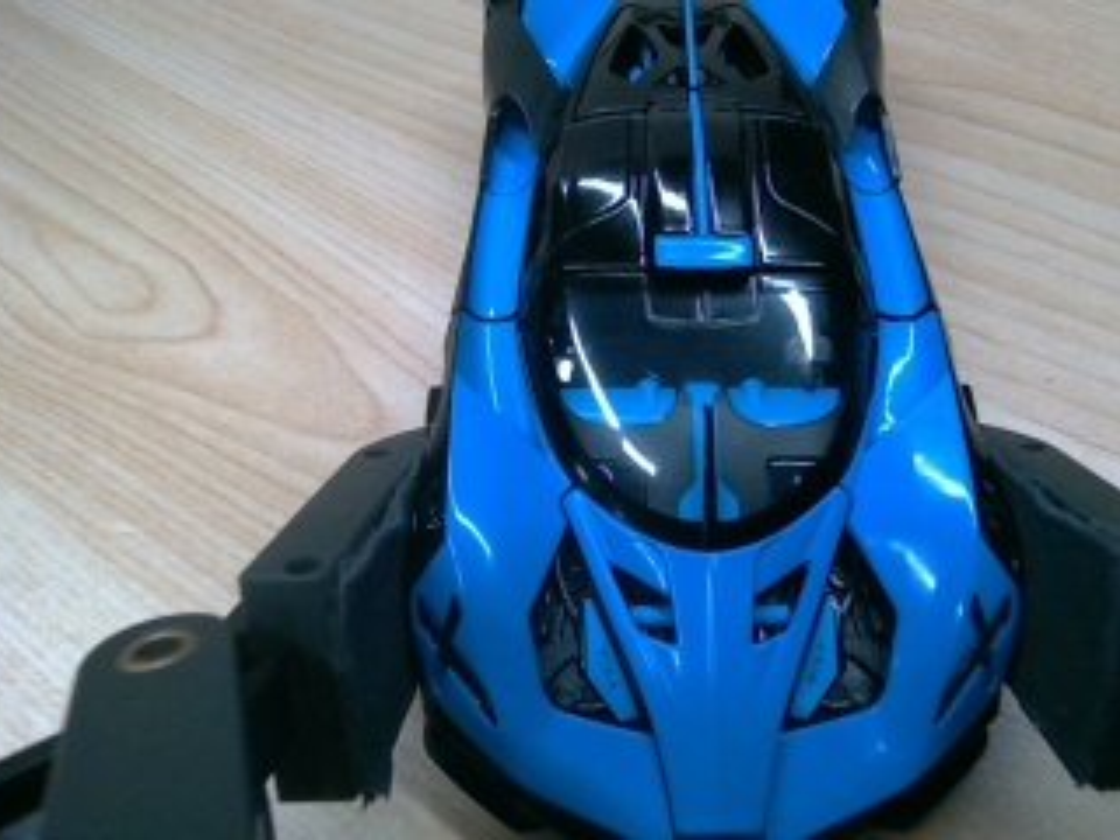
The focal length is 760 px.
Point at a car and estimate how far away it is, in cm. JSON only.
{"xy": [712, 593], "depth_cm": 6.9}
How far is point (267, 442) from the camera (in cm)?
11.7
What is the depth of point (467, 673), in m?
0.068
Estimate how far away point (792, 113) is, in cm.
9.2
